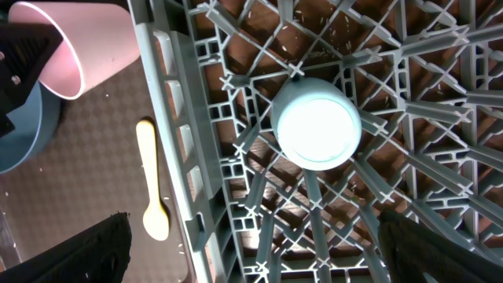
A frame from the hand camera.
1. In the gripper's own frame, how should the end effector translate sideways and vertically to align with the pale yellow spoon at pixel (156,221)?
Left: 12.1 cm; down: 15.9 cm.
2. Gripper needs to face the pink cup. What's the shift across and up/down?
Left: 13.4 cm; up: 5.1 cm.
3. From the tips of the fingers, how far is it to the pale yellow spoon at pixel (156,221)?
~27.0 cm.
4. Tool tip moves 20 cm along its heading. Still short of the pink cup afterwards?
No.
